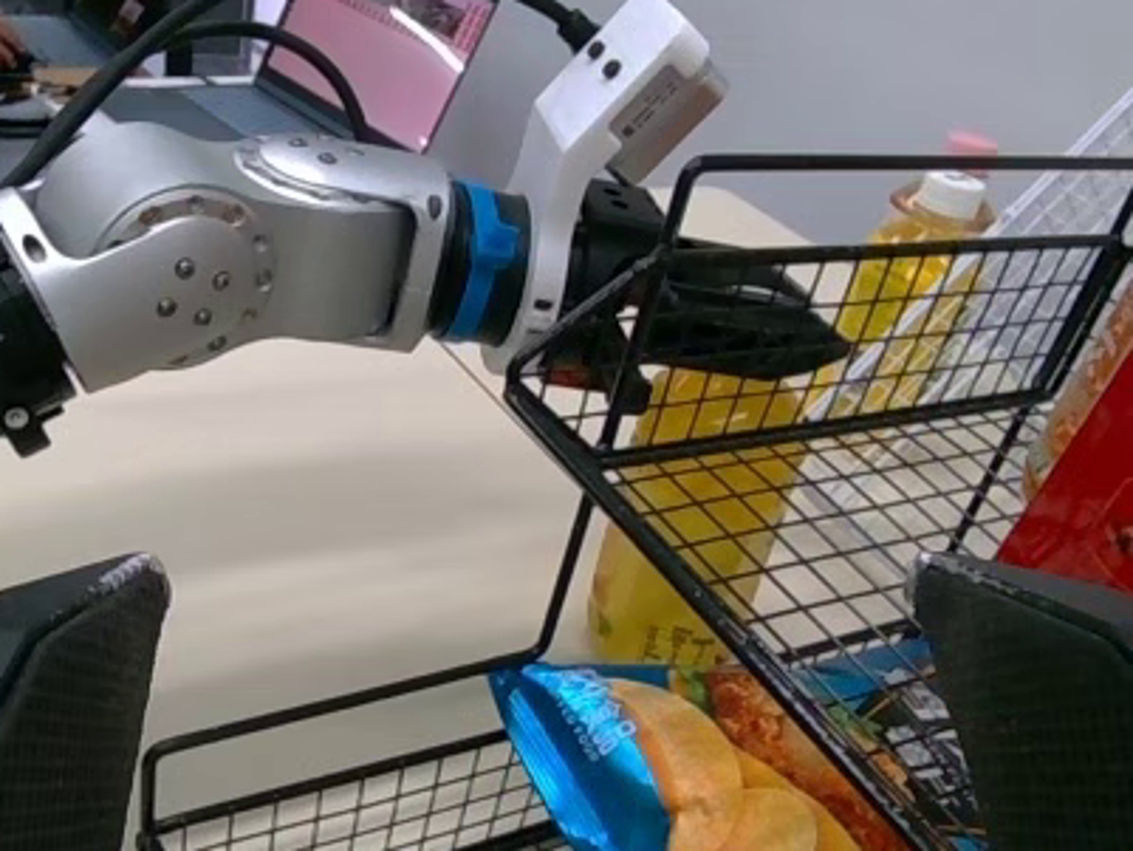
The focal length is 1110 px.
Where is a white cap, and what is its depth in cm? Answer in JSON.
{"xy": [947, 193], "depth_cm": 53.2}
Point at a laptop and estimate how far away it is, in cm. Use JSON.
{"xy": [402, 29], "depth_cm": 120.3}
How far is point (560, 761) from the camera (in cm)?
29.9
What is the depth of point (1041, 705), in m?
0.083
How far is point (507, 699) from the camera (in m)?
0.311
